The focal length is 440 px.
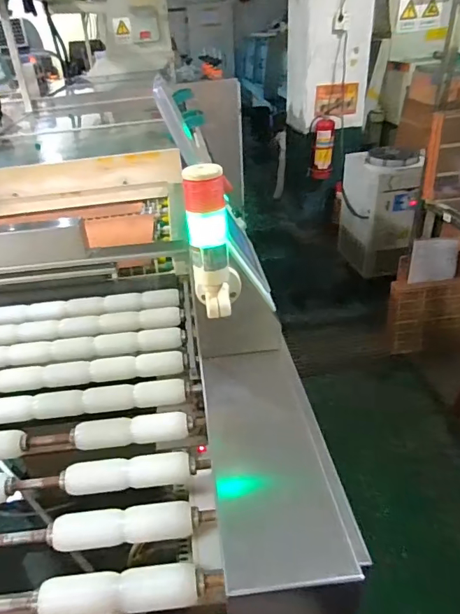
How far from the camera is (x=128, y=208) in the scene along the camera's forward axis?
1.613m

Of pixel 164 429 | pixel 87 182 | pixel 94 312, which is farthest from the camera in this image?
pixel 87 182

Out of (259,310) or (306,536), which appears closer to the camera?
(306,536)

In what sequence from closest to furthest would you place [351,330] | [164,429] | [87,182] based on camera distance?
[164,429] → [87,182] → [351,330]

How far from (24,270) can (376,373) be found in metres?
1.805

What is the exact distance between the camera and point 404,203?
8.582ft

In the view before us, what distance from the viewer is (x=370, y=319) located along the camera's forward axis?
2.306 meters

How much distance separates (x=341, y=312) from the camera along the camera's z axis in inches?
94.61

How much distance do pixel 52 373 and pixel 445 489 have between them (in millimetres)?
1786

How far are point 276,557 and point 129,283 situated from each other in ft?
2.566

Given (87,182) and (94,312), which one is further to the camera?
(87,182)

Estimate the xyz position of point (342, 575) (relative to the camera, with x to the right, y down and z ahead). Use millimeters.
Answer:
(113, 271, 461)

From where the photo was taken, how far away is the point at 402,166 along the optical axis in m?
2.544

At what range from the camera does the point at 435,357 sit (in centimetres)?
204.0

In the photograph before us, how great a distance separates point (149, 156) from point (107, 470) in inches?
48.10

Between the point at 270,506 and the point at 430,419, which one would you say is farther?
the point at 430,419

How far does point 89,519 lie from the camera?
57.3 cm

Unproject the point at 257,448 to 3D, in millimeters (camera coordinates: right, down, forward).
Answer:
(36, 188, 598)

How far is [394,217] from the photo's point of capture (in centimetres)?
268.3

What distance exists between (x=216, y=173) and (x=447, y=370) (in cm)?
178.8

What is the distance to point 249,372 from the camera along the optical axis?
2.283 feet

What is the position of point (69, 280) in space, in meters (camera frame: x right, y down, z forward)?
(-0.412, -0.070, 1.111)

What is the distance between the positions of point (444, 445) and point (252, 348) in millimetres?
1603
